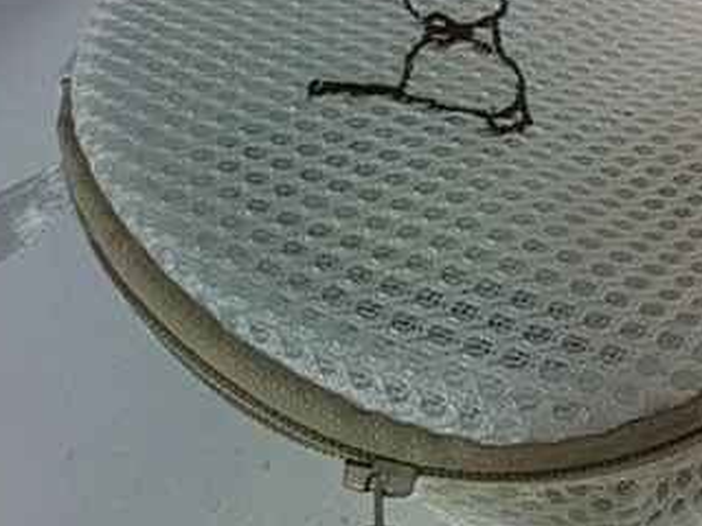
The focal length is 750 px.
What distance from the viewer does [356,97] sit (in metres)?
0.11

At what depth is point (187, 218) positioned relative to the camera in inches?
3.80

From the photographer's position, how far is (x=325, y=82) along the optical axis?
0.379 ft

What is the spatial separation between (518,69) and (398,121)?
0.95 inches

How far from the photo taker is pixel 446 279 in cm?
9.4

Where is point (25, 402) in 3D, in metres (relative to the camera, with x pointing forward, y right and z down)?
(0.282, -0.131, 0.057)

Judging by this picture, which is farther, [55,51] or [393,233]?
[55,51]

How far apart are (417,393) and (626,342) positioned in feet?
0.09

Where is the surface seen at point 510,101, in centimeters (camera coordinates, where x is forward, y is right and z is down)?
(11.5, 2.5, -2.5)

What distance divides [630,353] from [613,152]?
3.6 centimetres

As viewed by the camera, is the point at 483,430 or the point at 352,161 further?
the point at 352,161

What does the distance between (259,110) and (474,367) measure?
0.05 meters

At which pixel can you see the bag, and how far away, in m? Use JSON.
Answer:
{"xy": [483, 193], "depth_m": 0.103}

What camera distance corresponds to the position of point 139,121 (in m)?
0.11

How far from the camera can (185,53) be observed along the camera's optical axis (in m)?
0.12

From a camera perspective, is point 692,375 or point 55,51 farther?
point 55,51

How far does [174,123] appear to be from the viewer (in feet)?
0.35

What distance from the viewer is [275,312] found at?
0.09 m
